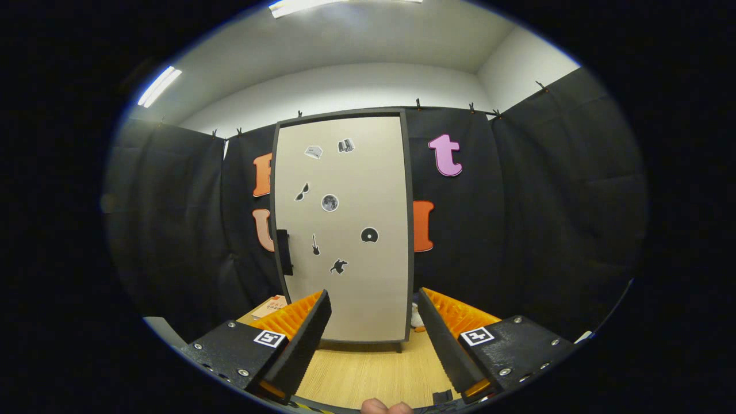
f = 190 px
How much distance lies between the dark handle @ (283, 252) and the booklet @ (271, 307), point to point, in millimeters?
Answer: 468 mm.
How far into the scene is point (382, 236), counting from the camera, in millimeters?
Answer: 445 mm.
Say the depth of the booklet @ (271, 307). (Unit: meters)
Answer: 0.644 m.
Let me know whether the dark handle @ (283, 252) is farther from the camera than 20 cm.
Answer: Yes.
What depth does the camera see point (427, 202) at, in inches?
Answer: 38.4 in.
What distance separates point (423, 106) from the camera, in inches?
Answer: 40.4 in.
